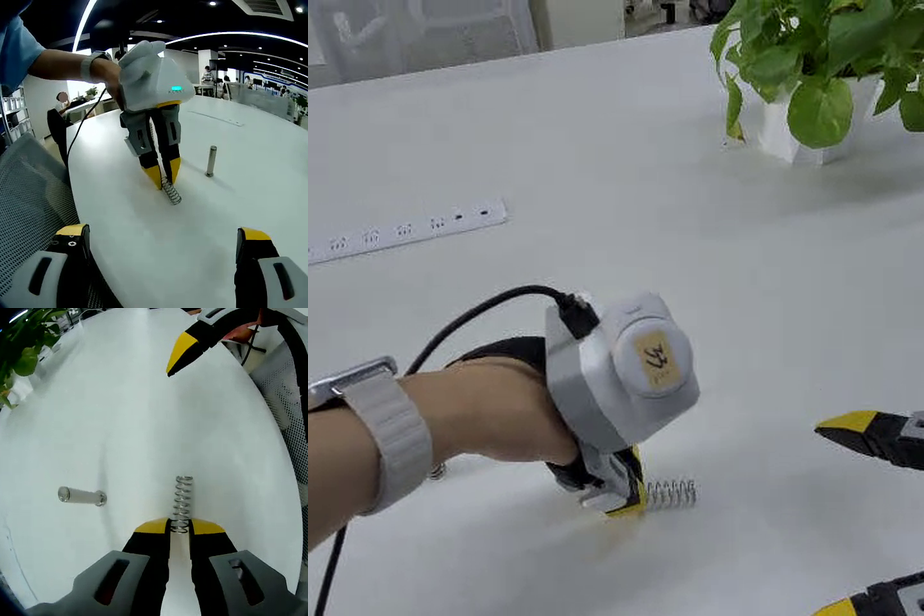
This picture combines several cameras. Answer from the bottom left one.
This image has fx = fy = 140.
### Calculate the distance from the spring near <183, 500> to pixel <277, 468>.
120 mm

### Calculate the distance from pixel <187, 396> to pixel <125, 483>.
129 mm

### Calculate the distance from pixel <95, 363> to pixel <163, 527>.
323 mm

